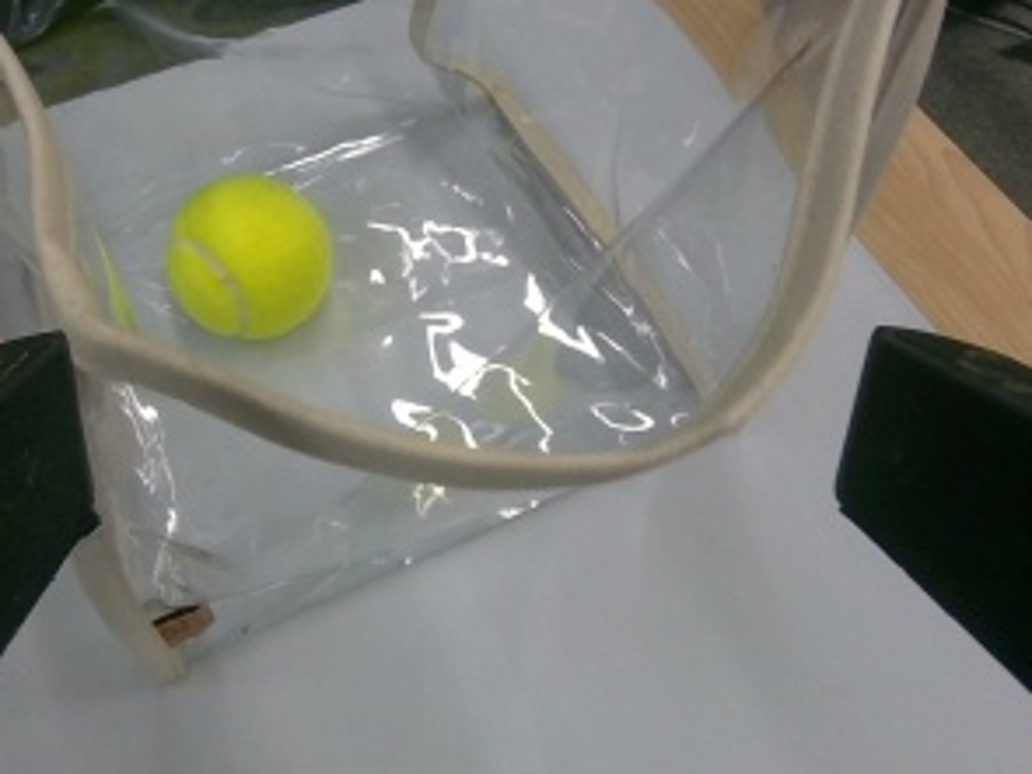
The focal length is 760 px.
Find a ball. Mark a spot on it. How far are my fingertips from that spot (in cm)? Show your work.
Where the fingertips would meet: at (468, 415), depth ~ 11.2 cm
Ball: at (250, 253), depth ~ 29.7 cm
Ahead = object depth - fingertip depth = 29.7 - 11.2 = 18.5 cm
Right of the fingertips ~ -7.0 cm
Down from the fingertips ~ -5.2 cm
Total distance = sqrt(ahead**2 + right**2 + down**2) = sqrt(18.5**2 + (-7.0)**2 + (-5.2)**2) = 20.5 cm
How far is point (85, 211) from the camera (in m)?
0.37
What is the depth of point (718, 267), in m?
0.34
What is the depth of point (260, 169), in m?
0.38
